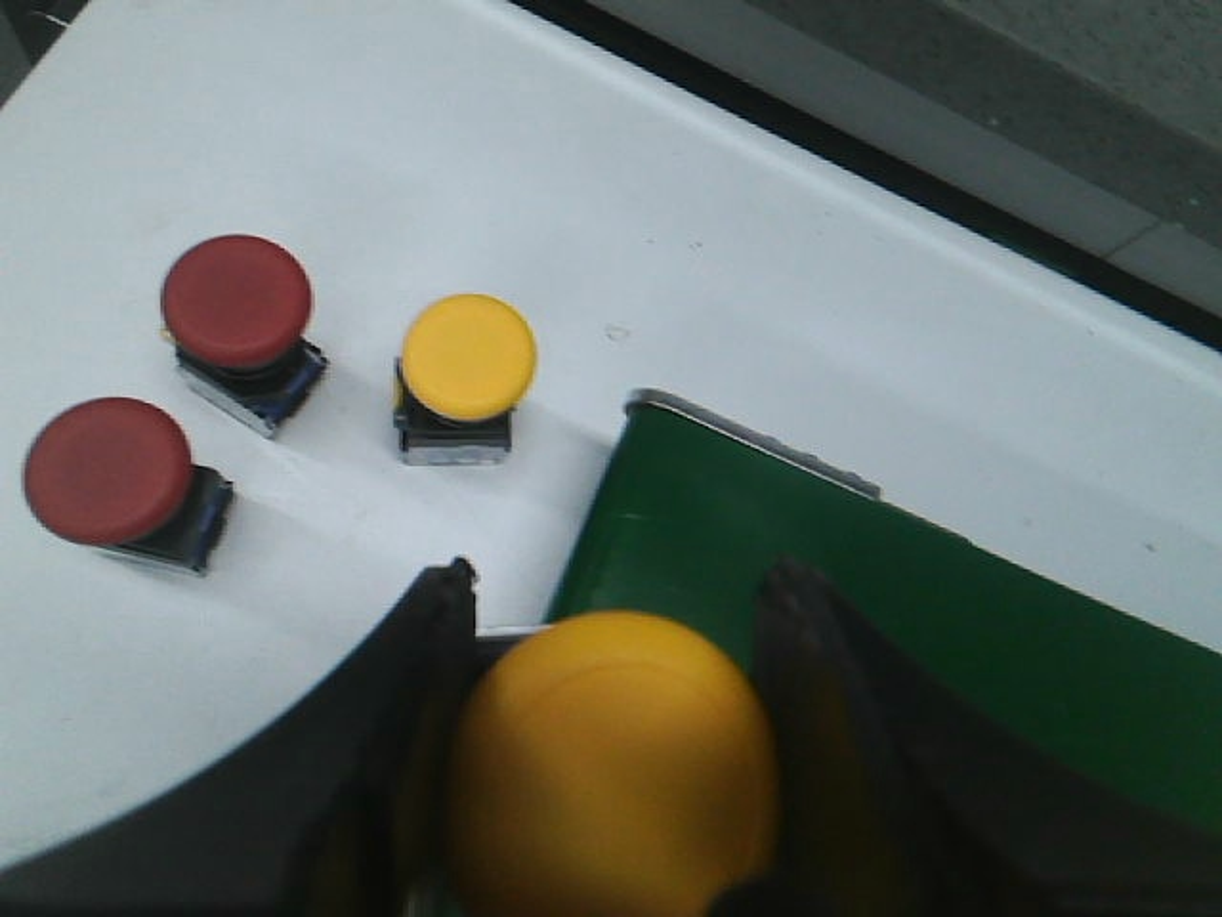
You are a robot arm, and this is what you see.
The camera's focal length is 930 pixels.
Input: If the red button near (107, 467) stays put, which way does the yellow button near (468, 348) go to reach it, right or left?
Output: left
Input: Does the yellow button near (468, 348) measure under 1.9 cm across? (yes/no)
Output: no
